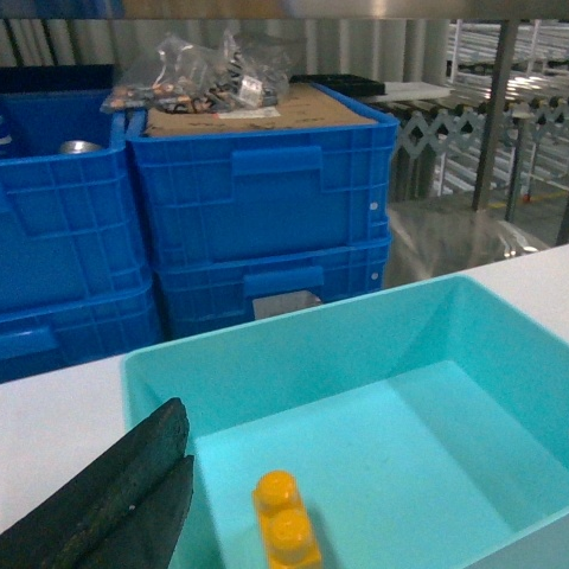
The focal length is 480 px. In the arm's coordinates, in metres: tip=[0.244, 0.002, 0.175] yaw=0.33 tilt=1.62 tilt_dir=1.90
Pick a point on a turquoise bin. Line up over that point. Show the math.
Turquoise bin: at (311, 344)
Going straight down, the gripper lands: below the image
Error right in the image ≈ -0.038 m
Error up in the image ≈ 0.274 m
Image right, in the arm's axes = (cos(yaw), sin(yaw)) = (cos(0.33), sin(0.33)) = (0.946, 0.324)
Image up, in the arm's axes = (-sin(yaw), cos(yaw)) = (-0.324, 0.946)
Move = error right × image right + error up × image up = -0.038 × (0.946, 0.324) + 0.274 × (-0.324, 0.946) = (-0.125, 0.247) m
Target = tip + move = (0.244, 0.002) + (-0.125, 0.247) = (0.119, 0.249) m
Distance to move = √((-0.125)² + 0.247²) = 0.277 m
Lined up before the move (within 0.02 m)? 0.277 ≥ 0.02, so no
